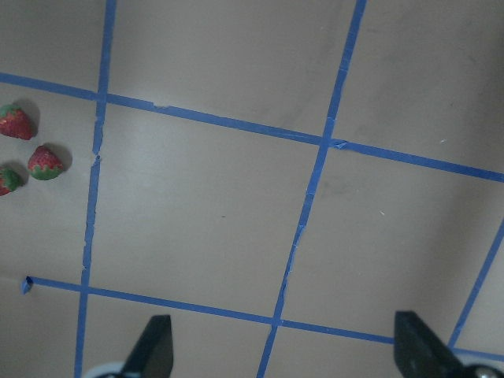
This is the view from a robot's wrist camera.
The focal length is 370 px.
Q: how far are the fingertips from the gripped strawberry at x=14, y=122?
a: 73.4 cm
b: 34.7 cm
b
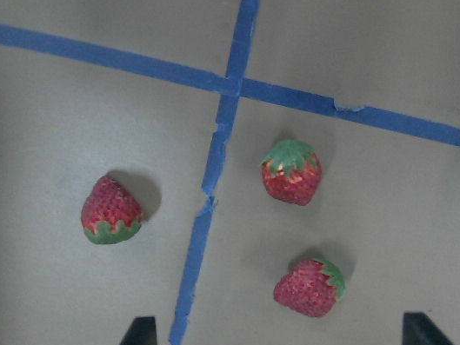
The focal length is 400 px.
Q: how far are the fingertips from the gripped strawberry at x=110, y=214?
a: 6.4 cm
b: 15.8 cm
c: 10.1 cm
c
